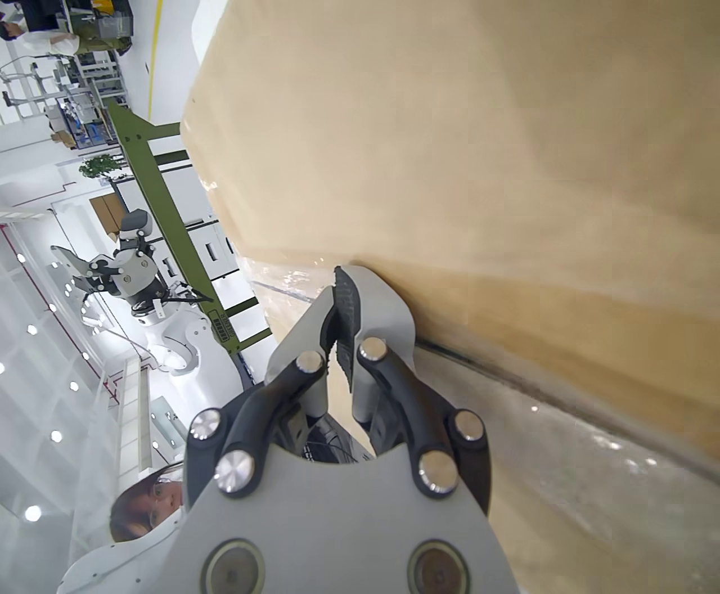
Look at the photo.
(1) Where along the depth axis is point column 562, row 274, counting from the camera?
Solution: About 0.062m from the camera.
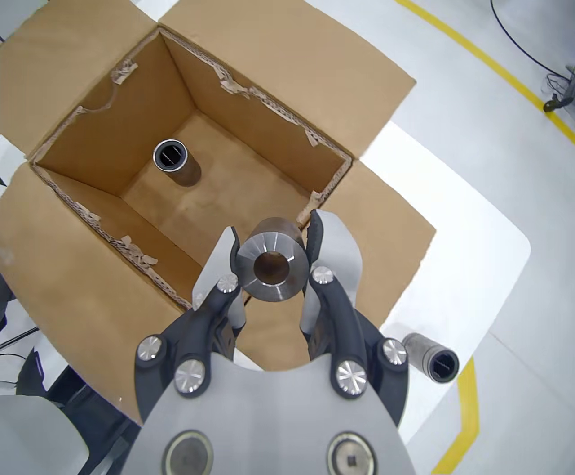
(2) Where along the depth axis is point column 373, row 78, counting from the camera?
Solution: About 0.228m from the camera.
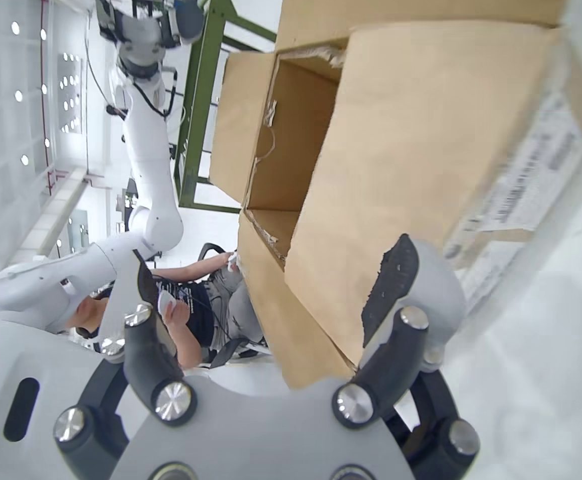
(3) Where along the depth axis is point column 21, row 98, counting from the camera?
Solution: About 4.191m from the camera.
